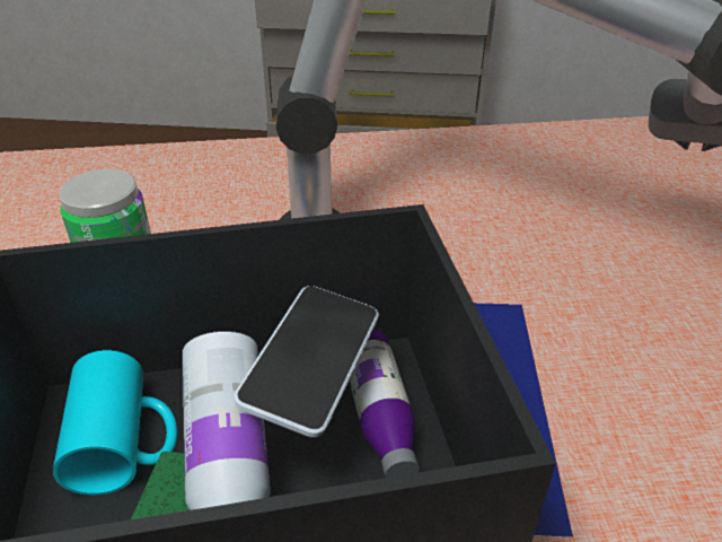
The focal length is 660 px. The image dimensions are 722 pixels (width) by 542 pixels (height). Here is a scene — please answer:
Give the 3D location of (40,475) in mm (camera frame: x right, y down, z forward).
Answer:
(-290, 185, 588)

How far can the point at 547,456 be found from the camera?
410 millimetres

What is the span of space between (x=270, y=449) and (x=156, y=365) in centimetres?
16.3

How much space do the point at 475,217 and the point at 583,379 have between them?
0.31 meters

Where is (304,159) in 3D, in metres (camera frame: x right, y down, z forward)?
(-0.067, -0.130, 0.771)

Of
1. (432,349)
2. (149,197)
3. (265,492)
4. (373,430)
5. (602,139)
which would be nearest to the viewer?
(265,492)

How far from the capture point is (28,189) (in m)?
0.98

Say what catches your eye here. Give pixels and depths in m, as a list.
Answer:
- bottle (384, 407): 0.592 m
- phone (308, 361): 0.552 m
- mug (105, 425): 0.554 m

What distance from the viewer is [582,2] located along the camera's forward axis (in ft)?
1.93

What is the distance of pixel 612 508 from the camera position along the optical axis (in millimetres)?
573

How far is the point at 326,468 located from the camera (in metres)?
0.60

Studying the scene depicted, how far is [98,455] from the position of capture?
600 mm

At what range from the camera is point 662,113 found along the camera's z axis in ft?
2.36

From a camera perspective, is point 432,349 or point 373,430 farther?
point 432,349

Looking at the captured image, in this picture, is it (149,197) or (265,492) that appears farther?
(149,197)

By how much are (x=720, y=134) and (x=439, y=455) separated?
458 mm

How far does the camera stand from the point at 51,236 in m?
0.89

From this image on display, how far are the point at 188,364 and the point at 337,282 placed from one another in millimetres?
182
